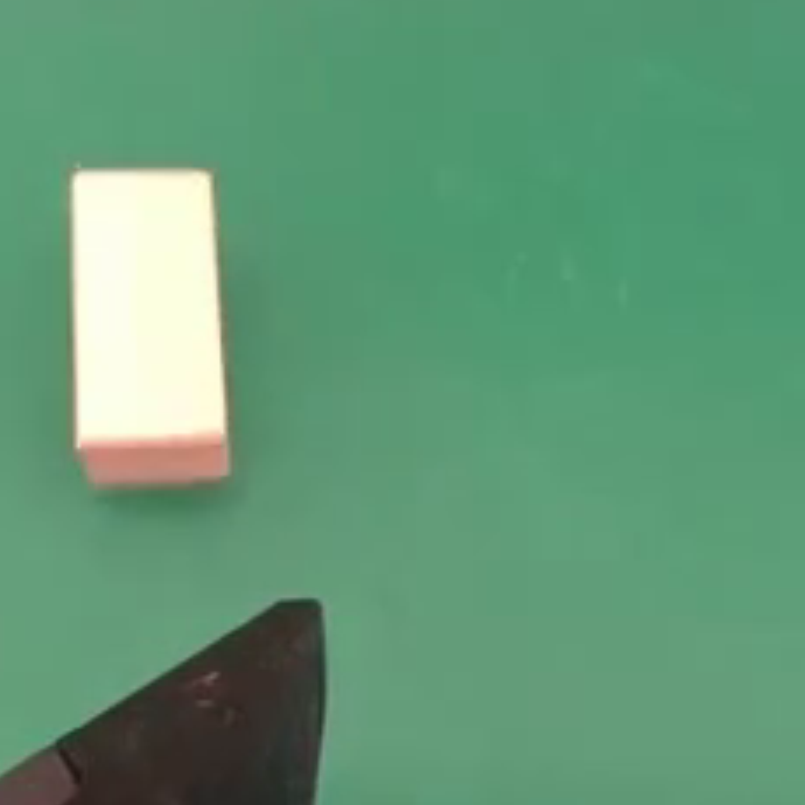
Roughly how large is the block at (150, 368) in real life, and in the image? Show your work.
Actual size ≈ 6.6 cm
Edge pixels: (147, 168), (152, 483)
Size in the image = √((152 - 147)² + (483 - 168)²) = 315 px
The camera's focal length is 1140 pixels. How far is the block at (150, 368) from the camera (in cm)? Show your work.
Distance from the camera = focal length × actual size / size in the image = 1140 × 6.6 / 315 = 23.9 cm
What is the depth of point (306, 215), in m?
0.274
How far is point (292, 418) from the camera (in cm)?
25.8
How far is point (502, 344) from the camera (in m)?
0.274
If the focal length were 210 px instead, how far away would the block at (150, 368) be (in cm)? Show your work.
Distance from the camera = focal length × actual size / size in the image = 210 × 6.6 / 315 = 4.4 cm
